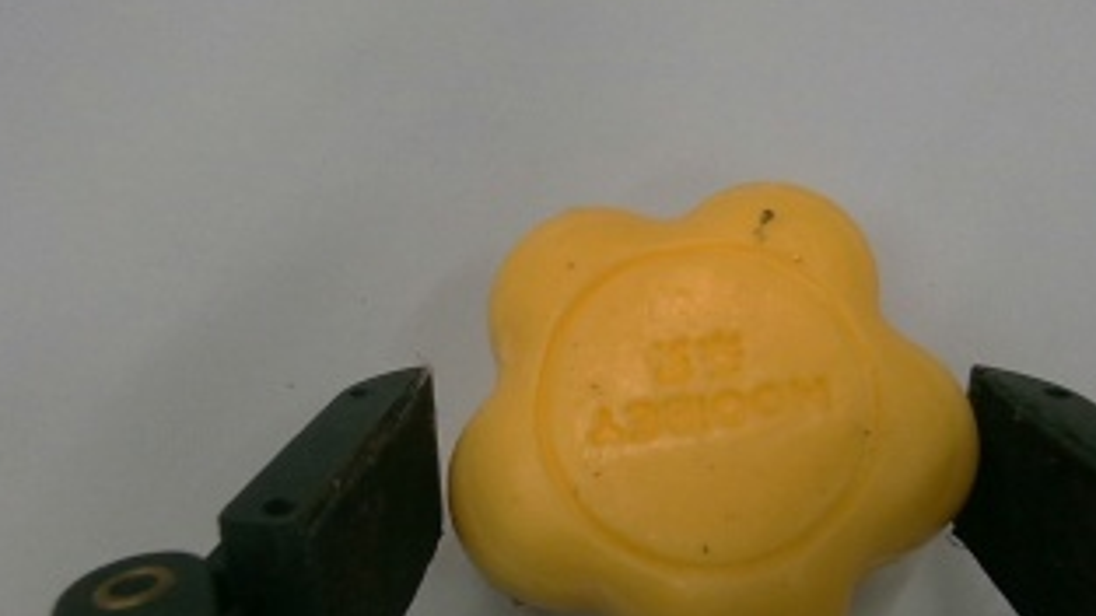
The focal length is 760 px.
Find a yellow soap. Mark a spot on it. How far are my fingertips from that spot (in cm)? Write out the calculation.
Where the fingertips would meet: pixel (681, 421), depth ≈ 11.4 cm
Yellow soap: pixel (716, 449), depth ≈ 8.4 cm
Forward = object depth − fingertip depth = 8.4 − 11.4 = -3.0 cm
Right of the fingertips ≈ 0.1 cm
Down from the fingertips ≈ 0.1 cm
Distance = √(forward² + right² + down²) = √((-3.0)² + 0.1² + 0.1²) = 3.0 cm
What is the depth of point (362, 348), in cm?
12.8
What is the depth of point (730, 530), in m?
0.082
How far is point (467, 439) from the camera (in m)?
0.090
